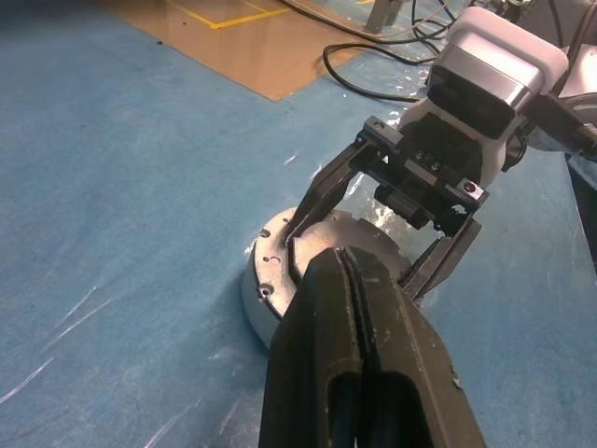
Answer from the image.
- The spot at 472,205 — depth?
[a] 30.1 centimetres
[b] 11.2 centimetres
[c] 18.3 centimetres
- c
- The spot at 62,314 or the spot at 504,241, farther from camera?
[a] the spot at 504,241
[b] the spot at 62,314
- a
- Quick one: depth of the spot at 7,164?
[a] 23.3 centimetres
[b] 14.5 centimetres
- a
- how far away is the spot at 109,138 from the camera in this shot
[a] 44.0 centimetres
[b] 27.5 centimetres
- b
